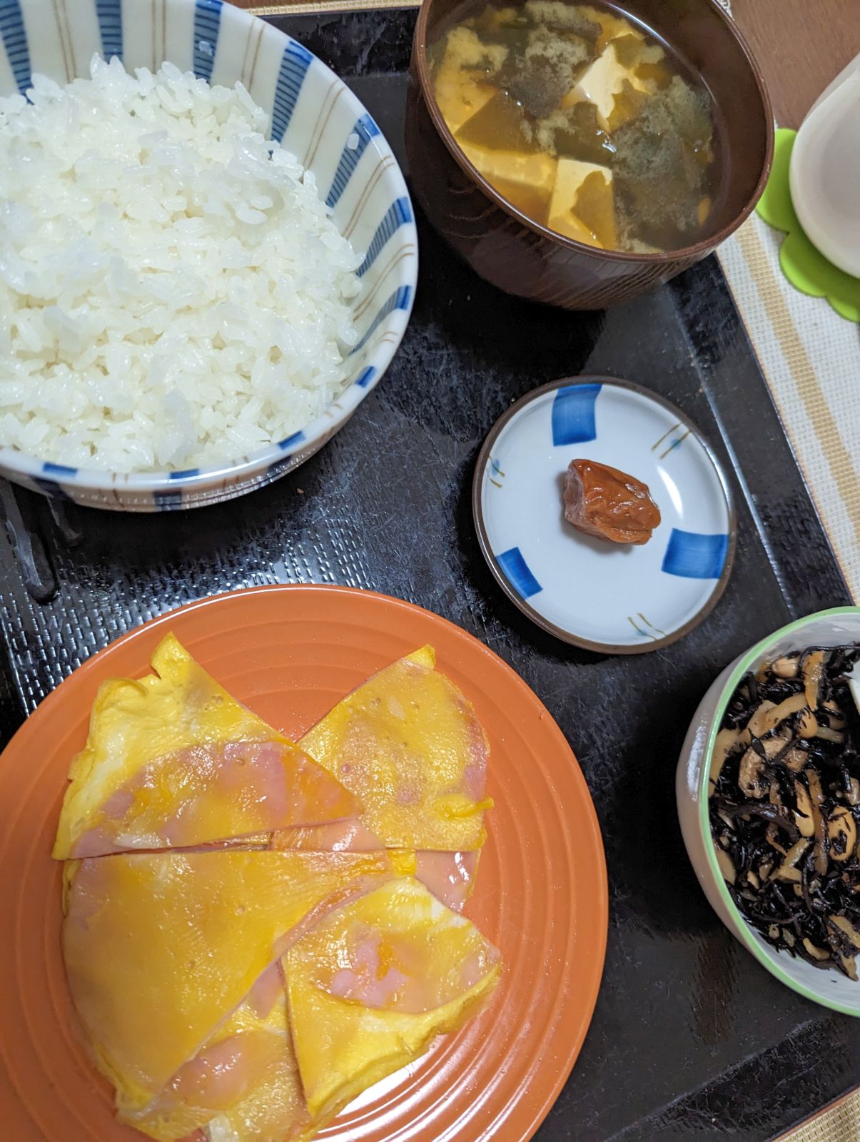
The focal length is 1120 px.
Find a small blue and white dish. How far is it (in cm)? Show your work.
Position in the image: (591, 564)
Edge pixels: (527, 395), (679, 637)
Size in pixels = sqrt((679 - 527)**2 + (637 - 395)**2) = 286 px
Real size ~ 10.3 cm
Depth = focal length * real size / size in pixels = 1120 * 10.3 / 286 = 40.3 cm
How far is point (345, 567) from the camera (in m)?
0.386
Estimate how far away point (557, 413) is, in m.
0.412
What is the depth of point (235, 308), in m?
0.344
